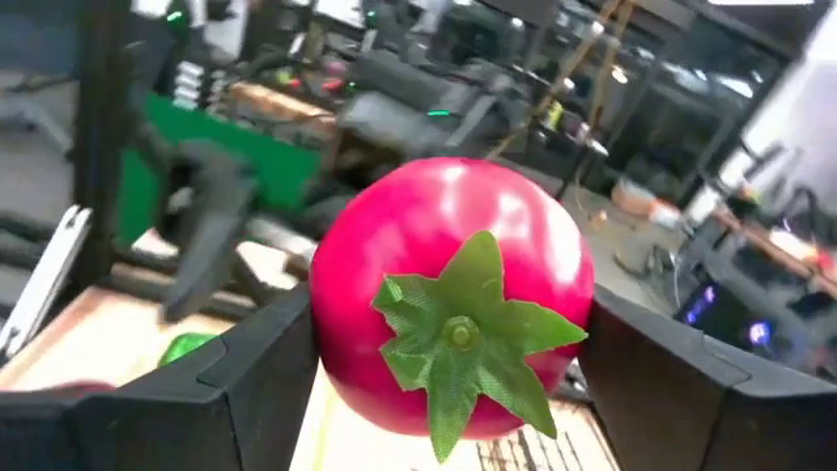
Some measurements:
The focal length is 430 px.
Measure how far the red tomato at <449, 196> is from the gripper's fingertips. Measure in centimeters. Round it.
3 centimetres
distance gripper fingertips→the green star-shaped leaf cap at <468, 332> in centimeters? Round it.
3 centimetres
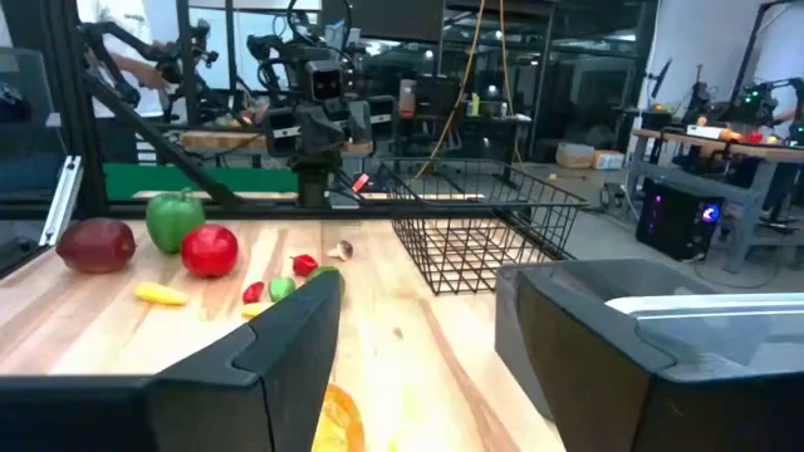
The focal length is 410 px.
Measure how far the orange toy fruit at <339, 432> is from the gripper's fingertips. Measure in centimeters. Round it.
24 centimetres
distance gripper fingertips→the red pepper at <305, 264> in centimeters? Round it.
44 centimetres
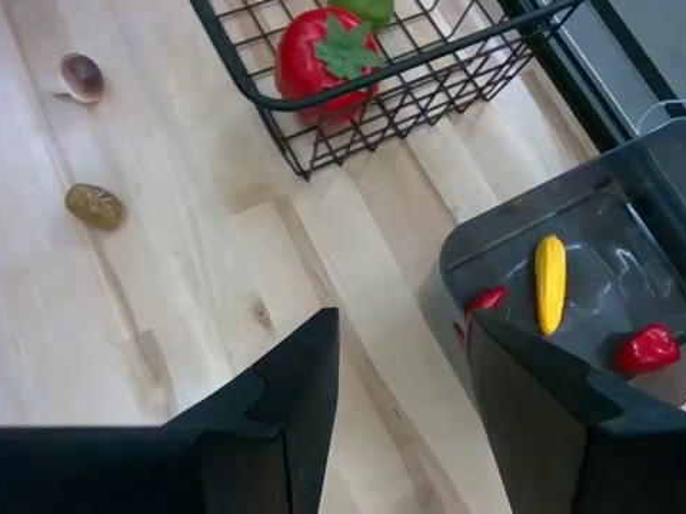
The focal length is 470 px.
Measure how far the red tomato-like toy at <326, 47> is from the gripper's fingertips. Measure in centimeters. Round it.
22 centimetres
